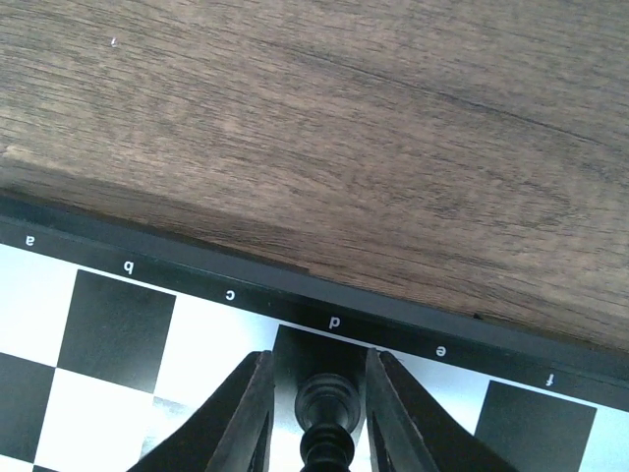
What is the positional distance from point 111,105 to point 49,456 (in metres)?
0.114

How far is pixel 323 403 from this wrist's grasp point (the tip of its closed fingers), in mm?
14

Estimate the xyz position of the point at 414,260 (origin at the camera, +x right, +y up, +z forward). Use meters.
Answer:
(0.034, -0.008, 0.127)

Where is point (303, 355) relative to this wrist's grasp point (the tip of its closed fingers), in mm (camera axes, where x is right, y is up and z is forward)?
(-4, -1, 17)

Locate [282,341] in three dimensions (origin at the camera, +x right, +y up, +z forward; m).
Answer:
(-0.009, -0.031, 0.113)

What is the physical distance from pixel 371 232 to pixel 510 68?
0.069m

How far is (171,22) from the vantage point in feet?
0.417

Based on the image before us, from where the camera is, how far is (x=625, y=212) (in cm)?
12.3

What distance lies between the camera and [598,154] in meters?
0.123

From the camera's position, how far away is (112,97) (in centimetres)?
12.9

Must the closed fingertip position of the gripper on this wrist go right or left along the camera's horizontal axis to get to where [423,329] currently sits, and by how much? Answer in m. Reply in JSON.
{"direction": "right", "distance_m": 0.030}

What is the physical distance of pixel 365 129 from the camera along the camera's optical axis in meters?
0.126

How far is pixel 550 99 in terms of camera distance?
0.403 feet

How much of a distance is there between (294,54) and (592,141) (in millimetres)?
101

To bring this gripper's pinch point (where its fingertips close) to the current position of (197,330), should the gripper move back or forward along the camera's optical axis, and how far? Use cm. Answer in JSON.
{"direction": "forward", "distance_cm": 1.9}

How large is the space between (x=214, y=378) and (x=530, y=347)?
9.3 centimetres

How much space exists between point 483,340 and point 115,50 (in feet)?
0.490

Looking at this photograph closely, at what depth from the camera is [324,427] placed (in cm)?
8.9

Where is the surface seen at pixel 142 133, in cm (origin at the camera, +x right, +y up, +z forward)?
(-5.8, 3.5, 12.9)

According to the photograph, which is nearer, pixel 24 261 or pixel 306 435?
pixel 306 435

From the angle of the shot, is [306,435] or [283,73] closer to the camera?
[306,435]

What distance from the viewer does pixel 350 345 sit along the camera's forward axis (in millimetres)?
112

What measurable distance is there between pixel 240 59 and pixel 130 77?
0.038m

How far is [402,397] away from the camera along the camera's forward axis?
0.068m
